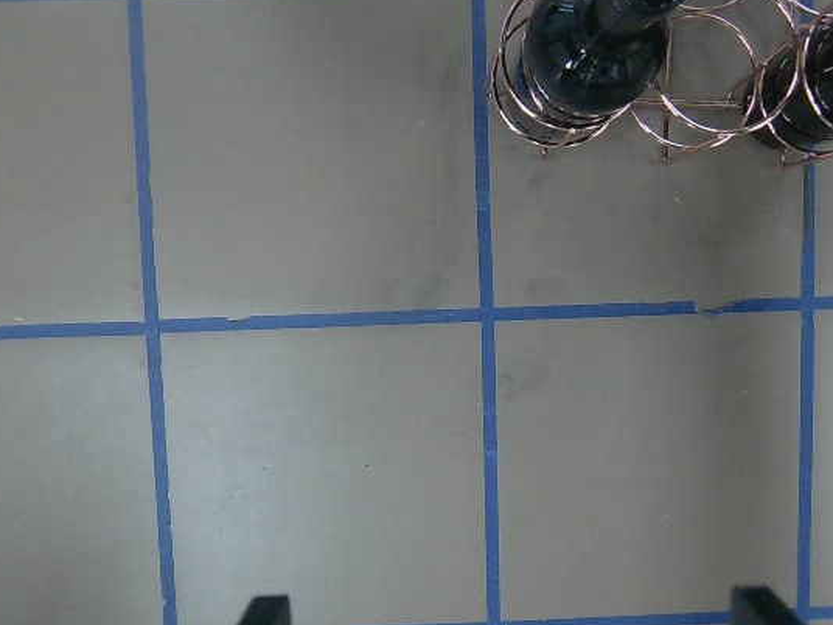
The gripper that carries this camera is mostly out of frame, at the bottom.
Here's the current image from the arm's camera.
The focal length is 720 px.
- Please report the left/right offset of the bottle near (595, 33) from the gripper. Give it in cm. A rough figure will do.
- Close to 5 cm right.
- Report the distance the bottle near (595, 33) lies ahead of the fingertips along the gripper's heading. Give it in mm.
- I'd say 186 mm.
